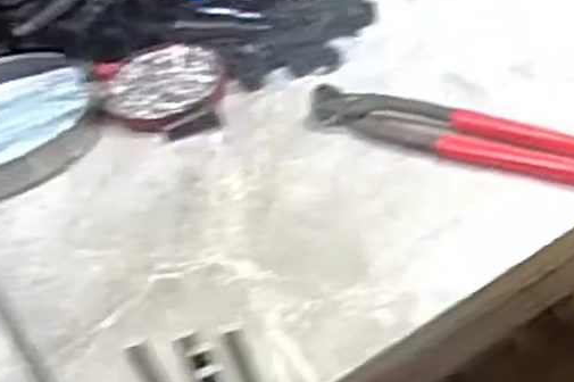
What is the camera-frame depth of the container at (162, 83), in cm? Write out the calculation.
Opposite edges: (105, 114), (225, 65)
Actual span across the view ~ 8.7 cm
Span in the image = sqrt((225 - 105)**2 + (114 - 65)**2) = 130 px
Focal length ~ 900 px
Distance = focal length * actual span / span in the image = 900 * 8.7 / 130 = 60.2 cm
